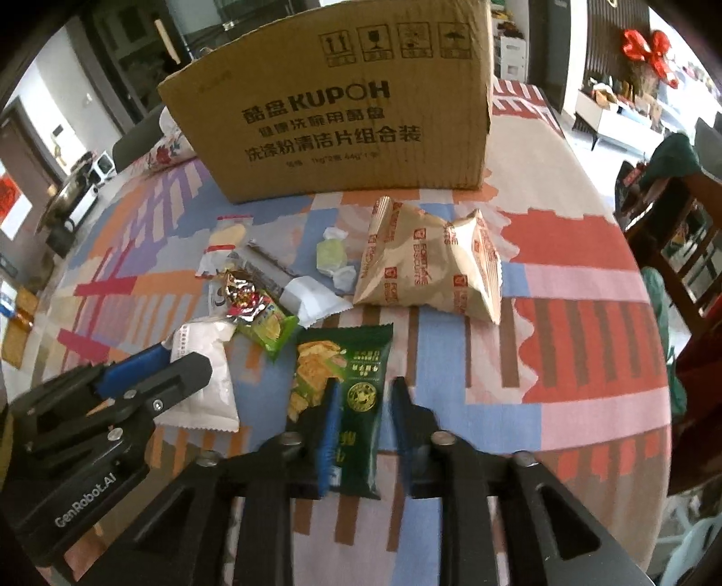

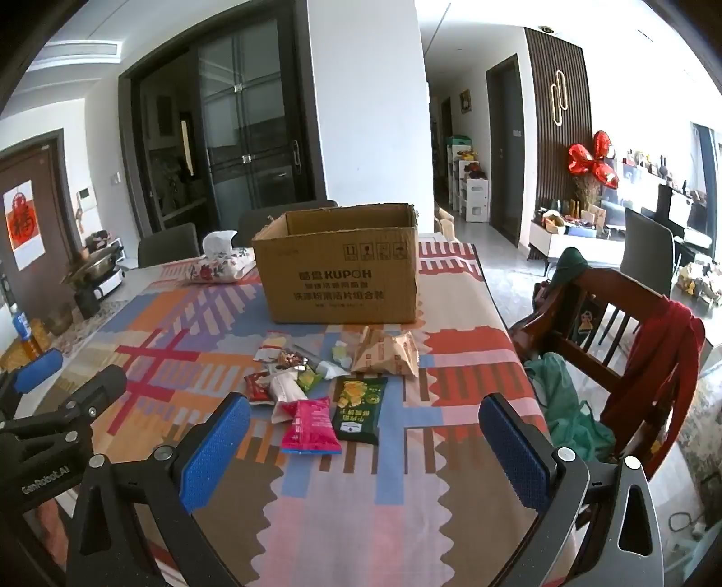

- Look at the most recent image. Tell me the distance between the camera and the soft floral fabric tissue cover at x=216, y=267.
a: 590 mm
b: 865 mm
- a
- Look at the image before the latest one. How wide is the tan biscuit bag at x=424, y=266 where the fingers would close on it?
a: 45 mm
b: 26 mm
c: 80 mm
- a
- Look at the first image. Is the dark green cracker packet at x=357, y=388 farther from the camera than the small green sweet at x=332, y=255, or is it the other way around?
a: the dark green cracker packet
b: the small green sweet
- b
